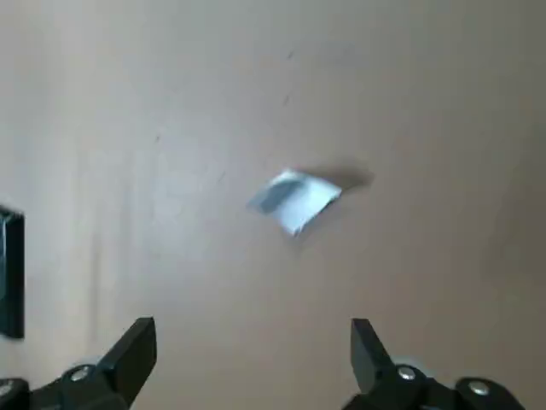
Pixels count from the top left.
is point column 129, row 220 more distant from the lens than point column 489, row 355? Yep
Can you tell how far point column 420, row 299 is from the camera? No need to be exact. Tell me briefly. Estimated at 0.27 meters.
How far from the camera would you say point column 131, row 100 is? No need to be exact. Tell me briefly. Approximately 0.35 meters.
